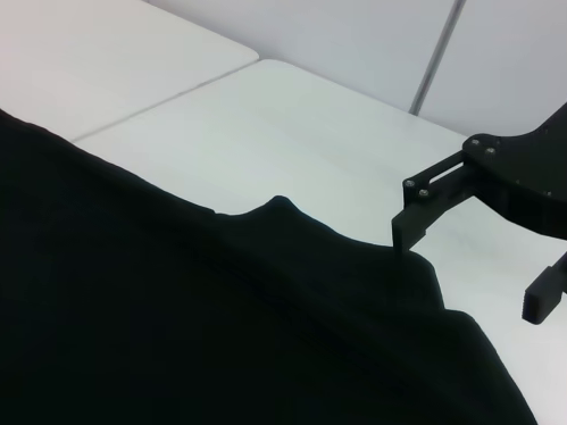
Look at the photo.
From the lens, pixel x=476, y=34 is about 81 centimeters away.
Pixel x=115, y=308 sits 40 centimeters from the camera.
Pixel x=123, y=322 lies at a distance from pixel x=127, y=265 of about 5 centimeters.
The estimated depth of pixel x=308, y=291 from the camera is 46 centimeters.
Comparing how far pixel x=175, y=43 and pixel x=177, y=381 are from the camera, the farther is pixel x=175, y=43.
Pixel x=123, y=322 has a depth from the camera of 39 centimeters.
The camera is separated from pixel x=127, y=265 by 43 centimeters.
